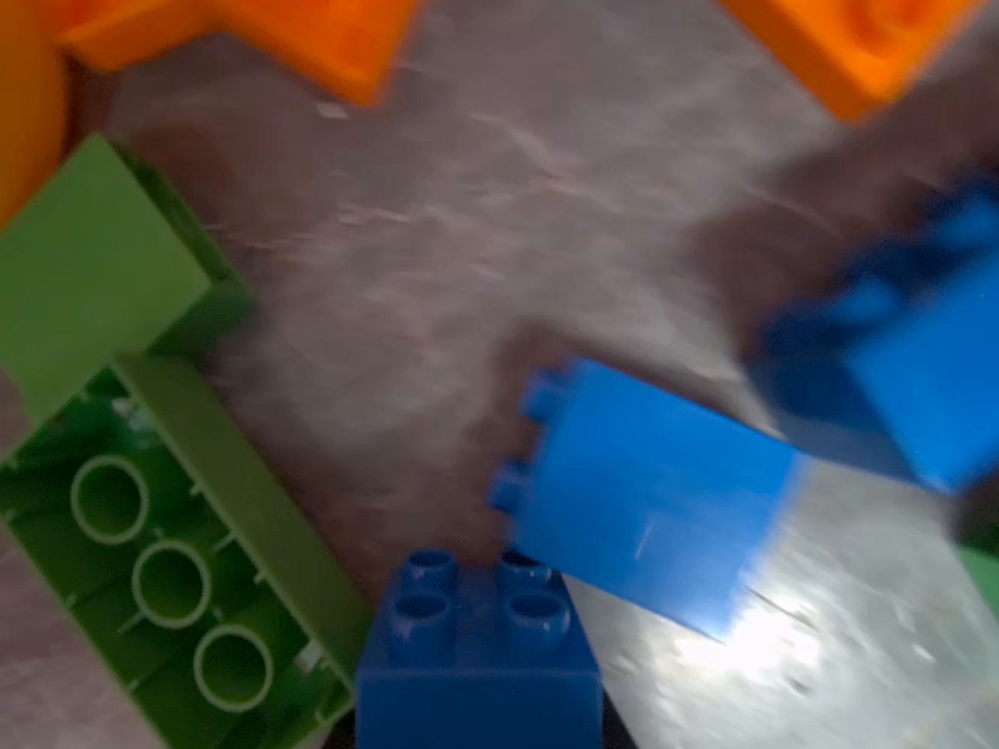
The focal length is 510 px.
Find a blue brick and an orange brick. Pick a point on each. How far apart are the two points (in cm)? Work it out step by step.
Blue brick: pixel (478, 677), depth ≈ 6.3 cm
Orange brick: pixel (853, 20), depth ≈ 7.9 cm
Offset across the image ≈ 10.6 cm
Depth offset = 7.9 − 6.3 = 1.6 cm
Straight-line distance = √(offset across the image² + depth offset²) = √(10.6² + 1.6²) = 10.7 cm
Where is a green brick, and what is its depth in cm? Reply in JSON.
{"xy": [183, 561], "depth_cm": 8.5}
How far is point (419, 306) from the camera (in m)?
0.097
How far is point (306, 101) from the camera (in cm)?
9.7
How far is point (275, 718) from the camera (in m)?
0.090
